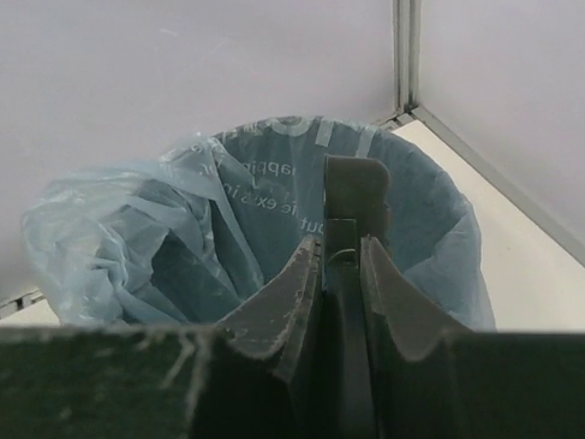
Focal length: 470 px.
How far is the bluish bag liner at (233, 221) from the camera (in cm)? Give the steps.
Actual size ≈ 28.9 cm
Edges: (23, 219), (476, 224)
Size in pixels = √((476 − 23)² + (224 − 219)²) = 453 px
Distance = focal length × actual size / size in pixels = 470 × 28.9 / 453 = 30.0 cm
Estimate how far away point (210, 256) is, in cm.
35.9
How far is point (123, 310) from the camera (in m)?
0.277
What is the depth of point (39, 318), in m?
0.597
